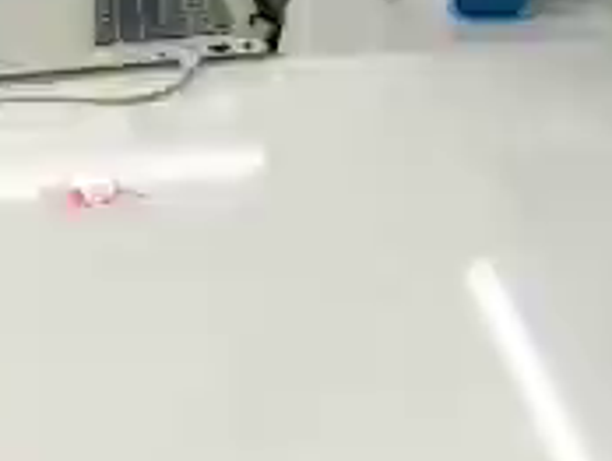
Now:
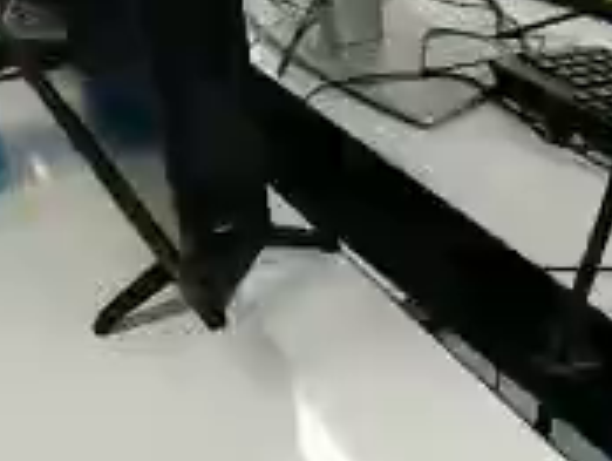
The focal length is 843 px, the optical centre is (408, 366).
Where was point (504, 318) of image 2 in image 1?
out of view
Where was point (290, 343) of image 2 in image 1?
out of view
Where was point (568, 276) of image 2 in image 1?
out of view
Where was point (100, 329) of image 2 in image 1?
out of view
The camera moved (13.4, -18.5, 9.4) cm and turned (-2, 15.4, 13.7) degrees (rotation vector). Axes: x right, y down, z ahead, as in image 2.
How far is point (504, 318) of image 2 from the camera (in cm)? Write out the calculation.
Match in image 1: out of view, so can't triangulate
Depth ≈ 51.1 cm
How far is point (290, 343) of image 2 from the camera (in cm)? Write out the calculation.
Match in image 1: out of view, so can't triangulate
Depth ≈ 46.9 cm
